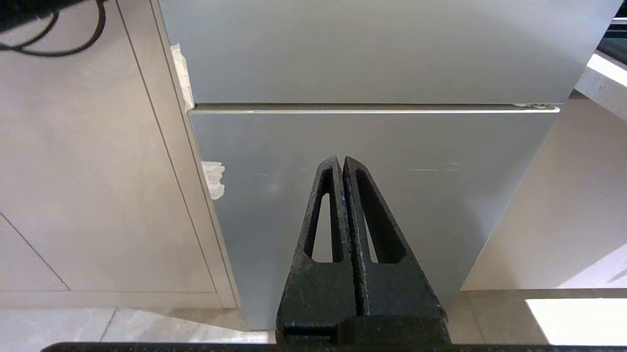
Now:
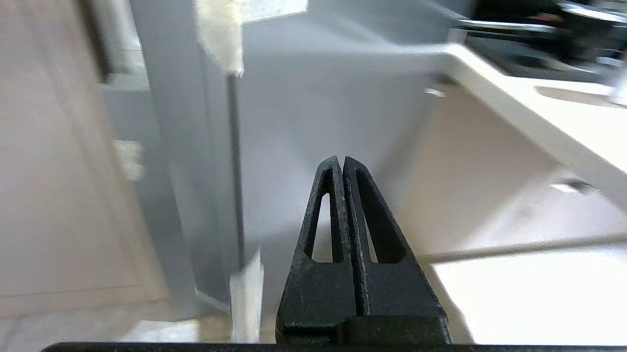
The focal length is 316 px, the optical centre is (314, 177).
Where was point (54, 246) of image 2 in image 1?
[143, 252]
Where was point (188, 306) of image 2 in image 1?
[259, 317]
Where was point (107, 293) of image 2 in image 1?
[186, 297]
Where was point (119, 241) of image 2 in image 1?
[198, 251]
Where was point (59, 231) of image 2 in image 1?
[147, 239]
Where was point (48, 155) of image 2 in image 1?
[140, 170]
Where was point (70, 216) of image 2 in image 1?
[157, 226]
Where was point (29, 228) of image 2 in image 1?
[124, 235]
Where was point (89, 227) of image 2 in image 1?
[173, 236]
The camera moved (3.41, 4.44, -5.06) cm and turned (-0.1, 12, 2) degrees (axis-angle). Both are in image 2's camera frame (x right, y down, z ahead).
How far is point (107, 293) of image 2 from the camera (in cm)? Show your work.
Same point in image 1: (186, 297)
Lens distortion: small
With the camera's turn undone = (186, 297) rotated by (0.1, -12, -2) degrees = (106, 316)
Disparity in y = 316 - 293 = 23 px
Pixels from centre = 316 - 177 = 139 px
Depth = (focal length * move down - pixels from centre * move ahead) / disparity = (316 * 4.44 - 139 * (-5.06)) / 23 = (1403.04 - (-703.34)) / 23 = 2106.38 / 23 = 91.6 cm
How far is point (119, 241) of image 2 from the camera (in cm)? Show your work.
Same point in image 1: (198, 251)
Lens distortion: small
With the camera's turn undone = (198, 251) rotated by (0.1, -12, -2) degrees = (119, 264)
Disparity in y = 264 - 241 = 23 px
Pixels from centre = 264 - 177 = 87 px
Depth = (focal length * move down - pixels from centre * move ahead) / disparity = (316 * 4.44 - 87 * (-5.06)) / 23 = (1403.04 - (-440.22)) / 23 = 1843.26 / 23 = 80.1 cm
